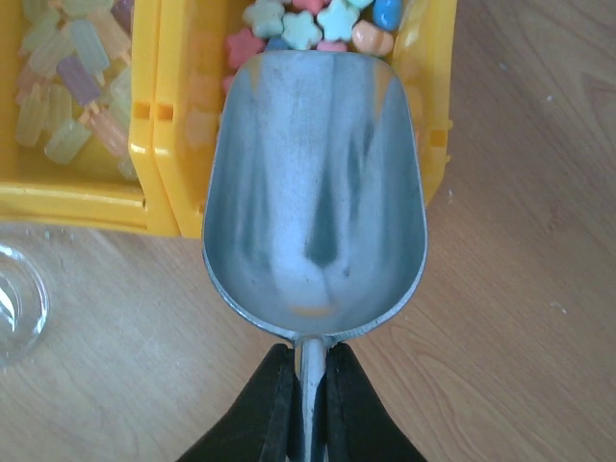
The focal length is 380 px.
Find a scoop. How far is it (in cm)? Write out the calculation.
Location: (315, 233)
Edge pixels: (204, 256), (425, 256)
Size in the image = 425 - 204 = 221 px
Physical size ~ 5.8 cm
Depth = focal length * physical size / size in the image = 380 * 5.8 / 221 = 10.0 cm
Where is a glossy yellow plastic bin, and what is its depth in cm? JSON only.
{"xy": [195, 26], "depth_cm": 16.4}
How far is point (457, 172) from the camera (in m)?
0.235
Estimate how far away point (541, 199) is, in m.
0.237
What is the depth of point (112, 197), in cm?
18.7
